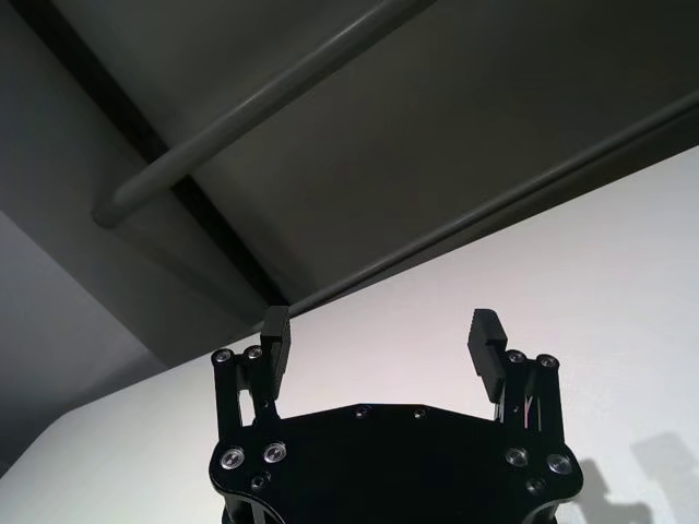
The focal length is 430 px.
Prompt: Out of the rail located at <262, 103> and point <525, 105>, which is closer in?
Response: rail located at <262, 103>

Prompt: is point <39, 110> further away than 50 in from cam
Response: Nope.

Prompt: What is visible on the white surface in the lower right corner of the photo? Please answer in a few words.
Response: Grey shadows

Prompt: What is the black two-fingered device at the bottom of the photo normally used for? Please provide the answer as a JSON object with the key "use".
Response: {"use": "gripping and holding objects"}

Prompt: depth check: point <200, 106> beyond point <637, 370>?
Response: Yep.

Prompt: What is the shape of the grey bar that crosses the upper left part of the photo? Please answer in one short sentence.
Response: The bar is long, straight and cylindrical.

